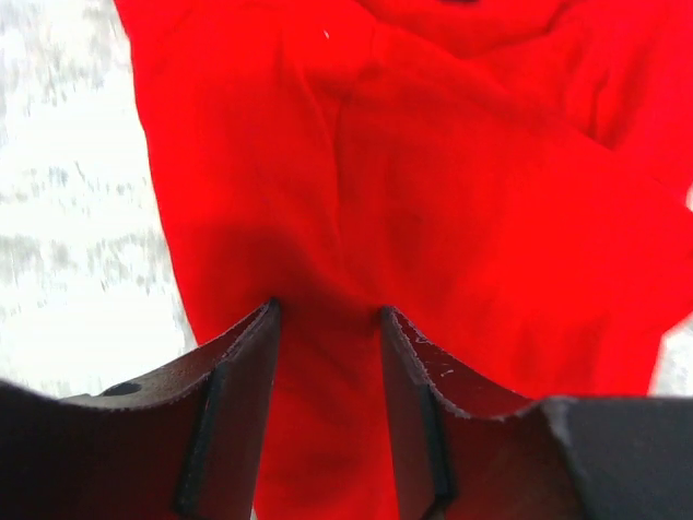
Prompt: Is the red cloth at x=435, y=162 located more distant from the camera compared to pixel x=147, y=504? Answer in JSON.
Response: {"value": true}

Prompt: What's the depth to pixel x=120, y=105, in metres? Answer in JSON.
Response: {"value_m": 0.135}

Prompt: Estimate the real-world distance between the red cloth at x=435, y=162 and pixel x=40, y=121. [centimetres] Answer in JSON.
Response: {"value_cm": 12.9}

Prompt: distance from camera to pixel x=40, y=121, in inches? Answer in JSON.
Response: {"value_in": 5.2}

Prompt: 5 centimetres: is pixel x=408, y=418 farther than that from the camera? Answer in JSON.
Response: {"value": true}

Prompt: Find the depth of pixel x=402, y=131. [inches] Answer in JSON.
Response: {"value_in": 6.0}

